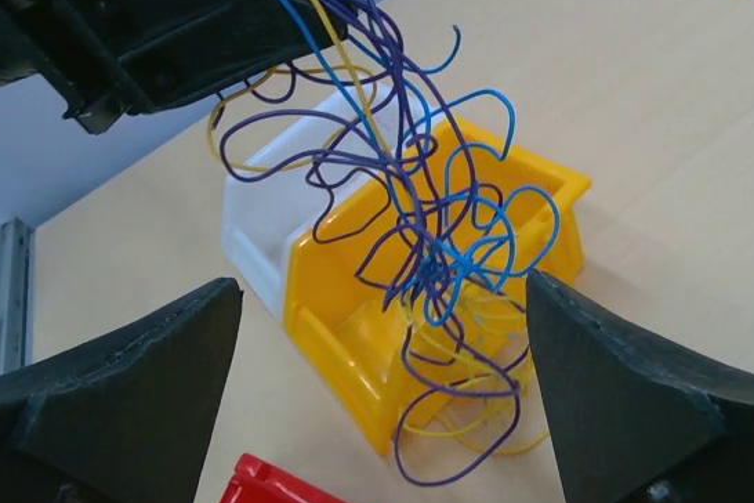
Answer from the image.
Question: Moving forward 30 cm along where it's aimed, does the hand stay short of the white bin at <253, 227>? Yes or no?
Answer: no

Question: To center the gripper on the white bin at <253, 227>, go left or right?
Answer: left

